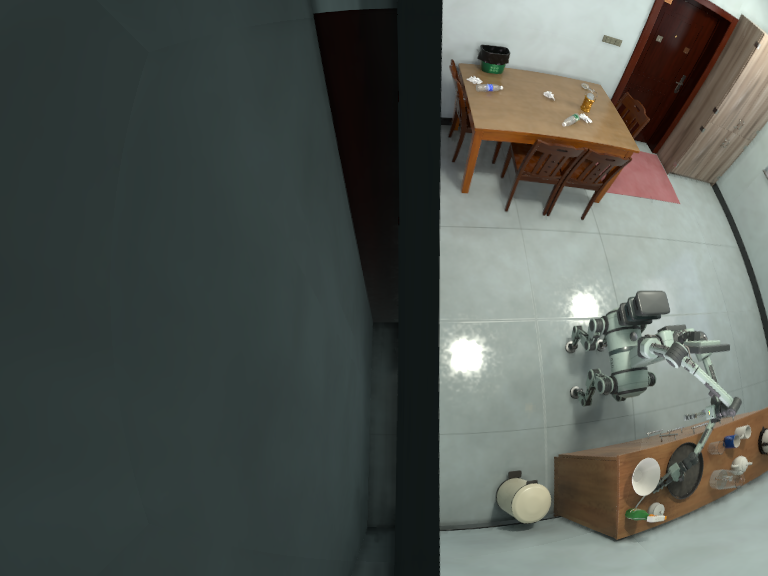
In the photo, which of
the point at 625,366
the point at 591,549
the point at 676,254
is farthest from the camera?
the point at 676,254

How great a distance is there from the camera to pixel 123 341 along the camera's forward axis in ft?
0.598

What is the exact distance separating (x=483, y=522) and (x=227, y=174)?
242.3 cm

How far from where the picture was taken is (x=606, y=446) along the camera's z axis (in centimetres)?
192.7

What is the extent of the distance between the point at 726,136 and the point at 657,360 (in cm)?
315.6

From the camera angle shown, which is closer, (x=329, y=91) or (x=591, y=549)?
(x=329, y=91)

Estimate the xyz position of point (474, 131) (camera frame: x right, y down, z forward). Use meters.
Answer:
(0.650, -1.123, 2.273)

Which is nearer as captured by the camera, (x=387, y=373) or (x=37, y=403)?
(x=37, y=403)

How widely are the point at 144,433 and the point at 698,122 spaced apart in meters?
4.532

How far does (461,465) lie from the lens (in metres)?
2.052

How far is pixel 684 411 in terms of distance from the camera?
2.031m

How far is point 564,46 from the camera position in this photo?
2.257 m

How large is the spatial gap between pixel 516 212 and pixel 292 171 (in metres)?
2.659

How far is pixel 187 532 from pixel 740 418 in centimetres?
268.8

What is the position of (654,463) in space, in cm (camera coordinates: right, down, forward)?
(131.7, 85.4, 118.3)

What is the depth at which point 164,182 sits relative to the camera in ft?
0.730

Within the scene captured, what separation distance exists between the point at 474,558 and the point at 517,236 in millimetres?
2350

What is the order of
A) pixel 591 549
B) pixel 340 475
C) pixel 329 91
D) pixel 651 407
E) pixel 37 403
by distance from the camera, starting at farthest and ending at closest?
pixel 651 407 → pixel 591 549 → pixel 340 475 → pixel 329 91 → pixel 37 403

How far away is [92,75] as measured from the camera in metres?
0.126

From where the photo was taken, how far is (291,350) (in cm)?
56.6

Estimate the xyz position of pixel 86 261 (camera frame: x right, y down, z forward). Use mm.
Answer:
(-172, -15, 149)

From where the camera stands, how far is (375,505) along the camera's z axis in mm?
1965
